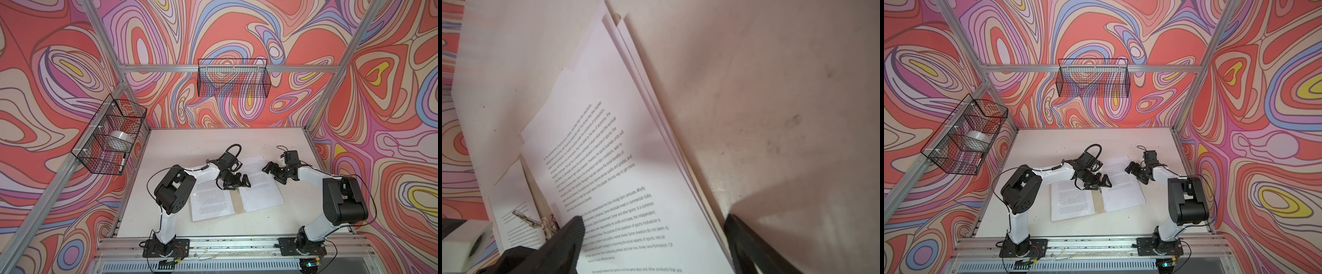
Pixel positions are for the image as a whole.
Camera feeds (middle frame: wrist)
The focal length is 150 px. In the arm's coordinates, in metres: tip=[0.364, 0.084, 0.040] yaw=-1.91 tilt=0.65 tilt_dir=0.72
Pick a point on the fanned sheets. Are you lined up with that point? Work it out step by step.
Fanned sheets: pixel (622, 166)
Spot straight below the gripper: (672, 201)
Gap right in the picture ≈ -0.048 m
Gap up in the picture ≈ 0.018 m
Picture right, in the arm's axes = (cos(yaw), sin(yaw)) = (cos(-1.91), sin(-1.91)) = (-0.333, -0.943)
Picture up, in the arm's axes = (-sin(yaw), cos(yaw)) = (0.943, -0.333)
Move = gap right × picture right + gap up × picture up = -0.048 × (-0.333, -0.943) + 0.018 × (0.943, -0.333) = (0.033, 0.039) m
New position = tip + move = (0.364, 0.084) + (0.033, 0.039) = (0.397, 0.123) m
Distance to move = √(0.033² + 0.039²) = 0.051 m
Lined up (within 0.02 m)? 0.051 ≥ 0.02, so no
